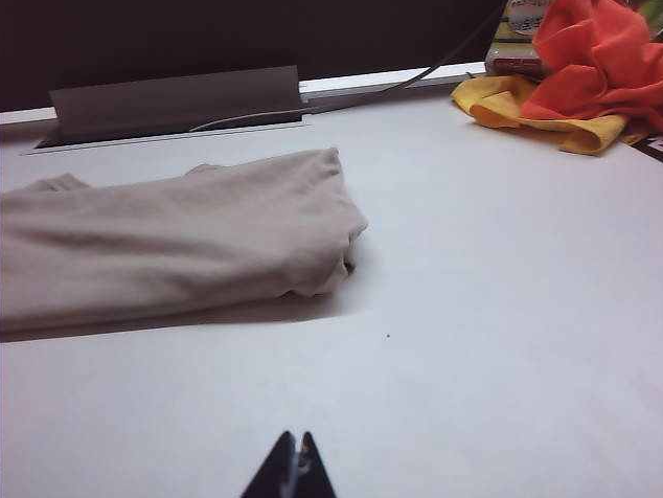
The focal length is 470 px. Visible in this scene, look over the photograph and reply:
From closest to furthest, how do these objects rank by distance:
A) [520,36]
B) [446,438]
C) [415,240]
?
[446,438]
[415,240]
[520,36]

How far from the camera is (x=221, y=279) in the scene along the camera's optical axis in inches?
12.97

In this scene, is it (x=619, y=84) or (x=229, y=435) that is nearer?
(x=229, y=435)

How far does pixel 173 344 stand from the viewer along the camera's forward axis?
31.5 centimetres

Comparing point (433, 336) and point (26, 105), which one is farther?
point (26, 105)

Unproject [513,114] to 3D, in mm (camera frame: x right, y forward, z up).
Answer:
(220, 573, 162)

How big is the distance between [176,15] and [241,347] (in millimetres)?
555

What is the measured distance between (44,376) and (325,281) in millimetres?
186

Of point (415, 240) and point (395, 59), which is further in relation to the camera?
point (395, 59)

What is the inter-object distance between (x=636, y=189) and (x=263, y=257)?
1.132 feet

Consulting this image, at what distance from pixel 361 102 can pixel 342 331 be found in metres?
0.491

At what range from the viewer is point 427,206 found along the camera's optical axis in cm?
43.7

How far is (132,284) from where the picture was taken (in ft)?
1.122

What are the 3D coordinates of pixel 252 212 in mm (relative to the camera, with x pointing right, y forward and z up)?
(-70, 425, 32)

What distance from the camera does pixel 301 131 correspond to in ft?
2.075

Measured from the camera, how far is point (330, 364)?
0.944 feet

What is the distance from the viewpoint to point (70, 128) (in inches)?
28.51

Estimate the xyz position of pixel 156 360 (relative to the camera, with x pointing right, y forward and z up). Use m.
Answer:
(-0.111, 0.304, -0.071)

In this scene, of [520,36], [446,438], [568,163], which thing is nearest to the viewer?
[446,438]

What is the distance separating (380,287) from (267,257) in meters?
0.084

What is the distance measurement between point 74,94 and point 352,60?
0.414 m

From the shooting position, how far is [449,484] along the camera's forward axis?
0.221 m

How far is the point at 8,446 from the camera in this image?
0.259 m
